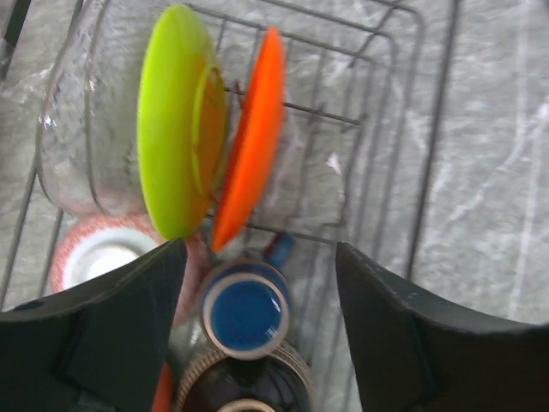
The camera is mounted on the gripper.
| the small dark blue cup lateral side relative to the gripper | left |
| the speckled pinkish bowl at <70, 253> lateral side relative to the gripper | left |
| the lime green plate at <171, 120> lateral side relative to the gripper | left |
| the ribbed dark brown bowl at <243, 396> lateral side relative to the gripper | left |
| forward distance from the fingertips along the tool axis to the glossy orange plate at <253, 142> | 4.8 cm |
